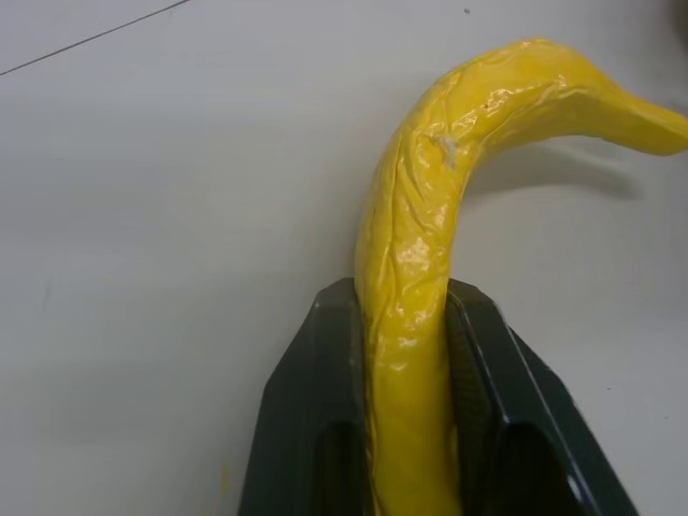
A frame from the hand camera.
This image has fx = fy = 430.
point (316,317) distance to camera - 3 in
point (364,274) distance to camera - 3 in
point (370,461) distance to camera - 3 in
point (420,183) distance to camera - 3 in
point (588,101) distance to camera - 4 in
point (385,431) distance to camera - 3 in
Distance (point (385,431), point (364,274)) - 1 in
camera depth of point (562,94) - 4 in
